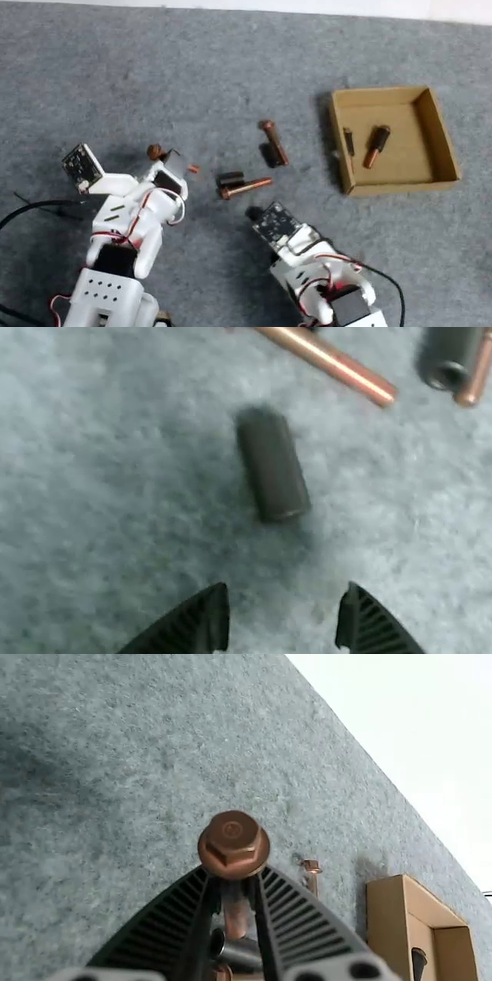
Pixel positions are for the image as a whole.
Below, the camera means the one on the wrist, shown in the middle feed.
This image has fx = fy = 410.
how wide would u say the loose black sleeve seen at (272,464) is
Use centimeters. Approximately 1.8 cm
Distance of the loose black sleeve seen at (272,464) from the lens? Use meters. Approximately 0.135 m
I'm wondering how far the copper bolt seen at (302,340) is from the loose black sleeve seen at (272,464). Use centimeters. Approximately 4.7 cm
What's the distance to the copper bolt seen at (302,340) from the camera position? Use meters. Approximately 0.146 m
